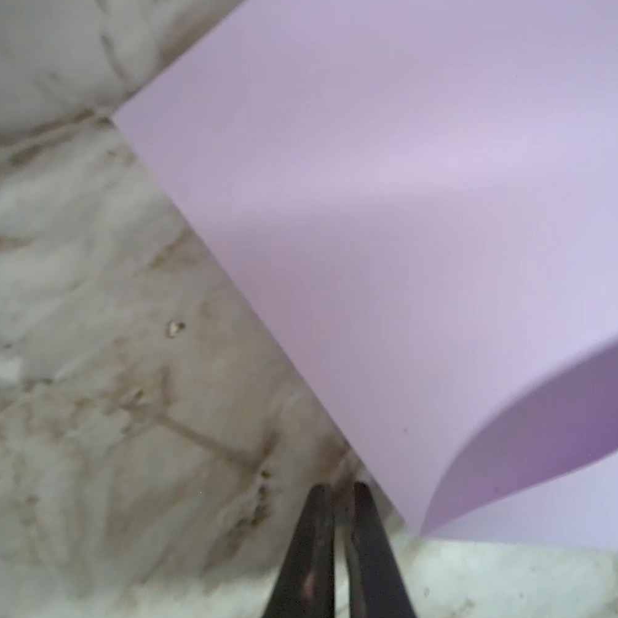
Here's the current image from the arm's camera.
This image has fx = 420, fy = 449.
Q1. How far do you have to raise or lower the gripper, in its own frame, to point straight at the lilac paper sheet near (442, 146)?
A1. up: 7.1 centimeters

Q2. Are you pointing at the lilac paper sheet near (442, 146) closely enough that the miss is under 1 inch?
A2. no

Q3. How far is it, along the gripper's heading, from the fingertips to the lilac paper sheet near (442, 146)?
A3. 2.6 centimeters

